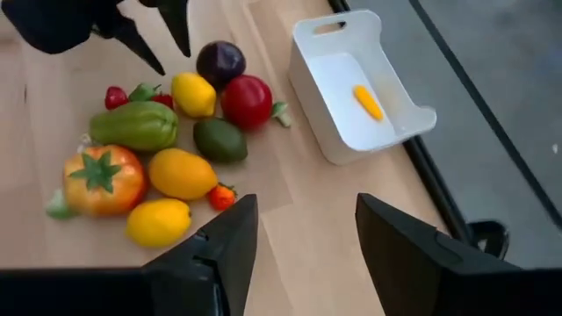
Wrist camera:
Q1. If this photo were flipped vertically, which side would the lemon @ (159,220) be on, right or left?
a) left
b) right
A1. a)

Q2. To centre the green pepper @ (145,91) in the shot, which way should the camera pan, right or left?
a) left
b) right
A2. a)

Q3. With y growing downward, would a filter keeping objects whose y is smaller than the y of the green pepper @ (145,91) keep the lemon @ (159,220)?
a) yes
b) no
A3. b)

